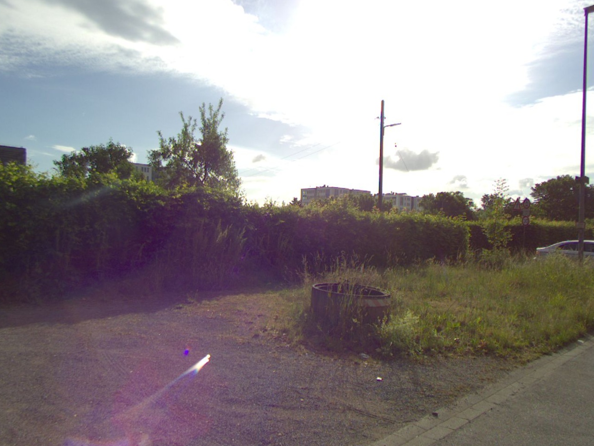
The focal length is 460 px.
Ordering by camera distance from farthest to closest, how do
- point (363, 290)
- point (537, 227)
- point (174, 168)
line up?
point (537, 227) → point (174, 168) → point (363, 290)

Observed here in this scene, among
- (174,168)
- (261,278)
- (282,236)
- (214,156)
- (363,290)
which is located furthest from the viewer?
(174,168)

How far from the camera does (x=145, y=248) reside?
10007 mm

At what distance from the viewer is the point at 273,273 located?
1127 centimetres

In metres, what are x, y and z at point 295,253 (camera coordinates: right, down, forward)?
(-0.06, 0.82, 12.91)

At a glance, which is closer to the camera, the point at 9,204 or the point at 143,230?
the point at 9,204

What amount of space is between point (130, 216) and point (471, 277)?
930 cm

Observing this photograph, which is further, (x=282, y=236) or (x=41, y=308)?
(x=282, y=236)

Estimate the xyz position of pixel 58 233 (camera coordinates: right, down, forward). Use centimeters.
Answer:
(-439, 18, 811)

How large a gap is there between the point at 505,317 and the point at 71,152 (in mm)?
17235

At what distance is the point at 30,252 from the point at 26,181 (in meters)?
1.28

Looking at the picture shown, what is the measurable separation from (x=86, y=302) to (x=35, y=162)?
344 cm

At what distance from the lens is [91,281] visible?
855cm

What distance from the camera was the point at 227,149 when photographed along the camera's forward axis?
18289mm

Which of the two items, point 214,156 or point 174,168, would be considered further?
point 174,168

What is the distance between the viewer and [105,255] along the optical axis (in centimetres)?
888

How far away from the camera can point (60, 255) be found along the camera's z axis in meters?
8.24

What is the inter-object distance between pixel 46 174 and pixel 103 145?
11.3m

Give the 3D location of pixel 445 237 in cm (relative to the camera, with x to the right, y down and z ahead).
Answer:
(599, 59, 1962)

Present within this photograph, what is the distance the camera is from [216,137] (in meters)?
16.3

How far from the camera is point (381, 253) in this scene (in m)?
16.2

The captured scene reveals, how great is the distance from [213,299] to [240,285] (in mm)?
1881

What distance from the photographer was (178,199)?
1035cm
